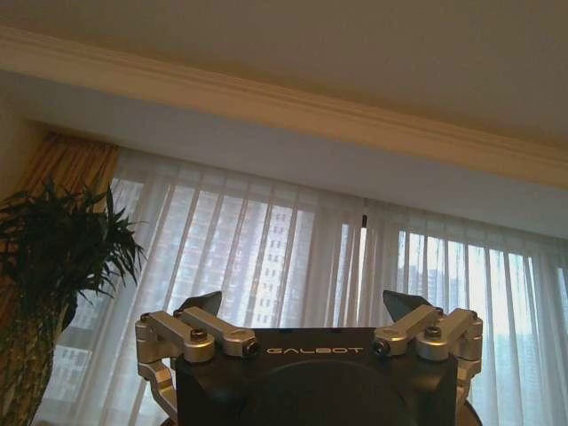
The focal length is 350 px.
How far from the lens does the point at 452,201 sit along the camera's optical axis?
7.608 feet

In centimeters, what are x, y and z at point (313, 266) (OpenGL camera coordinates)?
(22.0, -36.4, -252.5)

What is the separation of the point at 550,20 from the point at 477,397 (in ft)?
7.155

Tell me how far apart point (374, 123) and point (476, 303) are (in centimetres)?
159.9

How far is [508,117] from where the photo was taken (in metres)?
1.813

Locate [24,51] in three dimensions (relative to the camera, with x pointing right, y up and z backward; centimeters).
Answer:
(-133.9, 85.5, -180.6)

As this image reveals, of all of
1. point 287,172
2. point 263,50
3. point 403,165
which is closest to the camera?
point 263,50

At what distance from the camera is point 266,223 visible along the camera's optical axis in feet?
8.486

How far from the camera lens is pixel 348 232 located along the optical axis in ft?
8.710

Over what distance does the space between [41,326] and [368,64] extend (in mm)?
1916

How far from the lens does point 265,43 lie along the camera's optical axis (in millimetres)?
1641

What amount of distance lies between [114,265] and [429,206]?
6.886ft

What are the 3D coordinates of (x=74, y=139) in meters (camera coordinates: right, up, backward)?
(-1.466, 0.538, -2.452)

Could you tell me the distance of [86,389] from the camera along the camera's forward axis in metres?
2.108

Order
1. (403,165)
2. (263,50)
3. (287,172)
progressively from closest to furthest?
(263,50), (403,165), (287,172)

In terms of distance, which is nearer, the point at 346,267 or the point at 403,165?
the point at 403,165

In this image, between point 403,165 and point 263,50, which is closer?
point 263,50

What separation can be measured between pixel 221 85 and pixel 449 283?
2116 mm

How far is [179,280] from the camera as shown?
2.373m

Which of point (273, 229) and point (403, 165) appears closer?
point (403, 165)

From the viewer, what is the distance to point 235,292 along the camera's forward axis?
2.391m

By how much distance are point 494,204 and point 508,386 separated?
125.6 cm

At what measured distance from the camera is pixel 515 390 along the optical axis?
2351mm
